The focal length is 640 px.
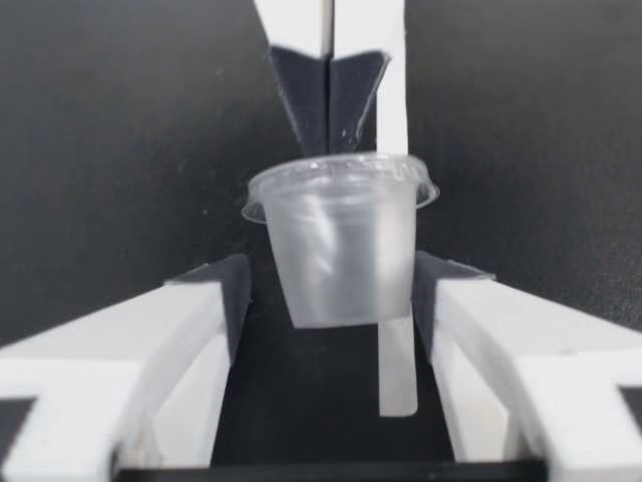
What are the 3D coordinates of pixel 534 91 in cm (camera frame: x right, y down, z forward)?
(5.6, -4.3, 18.7)

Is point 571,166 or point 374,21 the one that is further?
point 571,166

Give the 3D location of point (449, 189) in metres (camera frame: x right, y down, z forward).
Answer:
(0.030, -0.013, 0.174)

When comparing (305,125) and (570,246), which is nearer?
(305,125)

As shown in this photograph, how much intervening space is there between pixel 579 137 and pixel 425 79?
4.7 centimetres

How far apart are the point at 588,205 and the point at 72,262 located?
137 mm

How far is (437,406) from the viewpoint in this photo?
14.8 centimetres

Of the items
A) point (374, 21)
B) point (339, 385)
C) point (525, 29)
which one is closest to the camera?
point (374, 21)

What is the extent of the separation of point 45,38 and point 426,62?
0.118 m

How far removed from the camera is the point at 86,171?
0.584 ft

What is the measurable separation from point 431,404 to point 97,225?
0.098 meters

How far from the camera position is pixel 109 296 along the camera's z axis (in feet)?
0.529

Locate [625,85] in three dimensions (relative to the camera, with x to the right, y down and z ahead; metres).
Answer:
(0.083, -0.045, 0.187)

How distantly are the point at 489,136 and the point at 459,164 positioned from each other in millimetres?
13

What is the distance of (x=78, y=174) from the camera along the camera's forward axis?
17.8 centimetres

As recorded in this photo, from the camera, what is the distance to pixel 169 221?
0.171 m

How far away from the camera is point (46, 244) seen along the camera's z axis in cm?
16.8

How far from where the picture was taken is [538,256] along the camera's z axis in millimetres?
165

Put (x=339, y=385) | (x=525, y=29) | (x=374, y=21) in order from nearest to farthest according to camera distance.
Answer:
(x=374, y=21)
(x=339, y=385)
(x=525, y=29)

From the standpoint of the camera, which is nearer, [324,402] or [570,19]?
[324,402]

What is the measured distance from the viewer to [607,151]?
0.587 ft

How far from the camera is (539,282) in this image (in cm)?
16.2

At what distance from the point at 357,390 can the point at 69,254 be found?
3.26 inches
